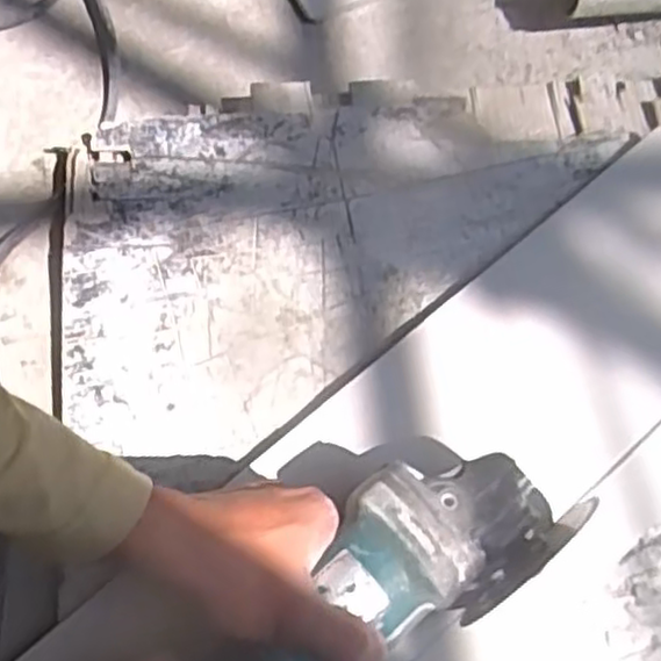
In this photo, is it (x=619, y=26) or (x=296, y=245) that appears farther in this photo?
(x=619, y=26)

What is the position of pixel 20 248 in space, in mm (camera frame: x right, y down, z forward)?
(-216, -57, 549)

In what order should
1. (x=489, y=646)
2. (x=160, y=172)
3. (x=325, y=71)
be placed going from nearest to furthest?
1. (x=489, y=646)
2. (x=160, y=172)
3. (x=325, y=71)

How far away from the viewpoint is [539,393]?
53.2 centimetres

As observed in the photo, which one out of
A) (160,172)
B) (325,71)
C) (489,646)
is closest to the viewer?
(489,646)

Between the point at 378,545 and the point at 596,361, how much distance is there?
8.38 inches

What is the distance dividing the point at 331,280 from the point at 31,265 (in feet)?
0.685

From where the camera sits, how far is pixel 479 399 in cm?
52.5

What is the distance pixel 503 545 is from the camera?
0.439 m

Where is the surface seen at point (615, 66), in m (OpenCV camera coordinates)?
(0.229, -0.214, 0.655)

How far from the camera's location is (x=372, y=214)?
0.566 metres

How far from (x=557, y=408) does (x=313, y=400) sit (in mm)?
155

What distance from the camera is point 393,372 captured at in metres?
0.522

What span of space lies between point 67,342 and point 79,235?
7.2 cm

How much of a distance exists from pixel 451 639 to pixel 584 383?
0.179 metres

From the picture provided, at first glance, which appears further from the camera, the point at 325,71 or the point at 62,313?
the point at 325,71

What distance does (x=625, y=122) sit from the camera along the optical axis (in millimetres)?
618

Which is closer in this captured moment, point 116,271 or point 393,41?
point 116,271

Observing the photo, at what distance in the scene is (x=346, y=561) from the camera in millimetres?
417

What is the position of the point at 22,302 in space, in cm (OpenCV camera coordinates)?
(-20.9, -1.9, 54.0)

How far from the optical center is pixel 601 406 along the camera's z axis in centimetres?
53.3

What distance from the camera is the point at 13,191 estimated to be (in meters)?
0.572

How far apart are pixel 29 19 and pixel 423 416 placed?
43.3cm
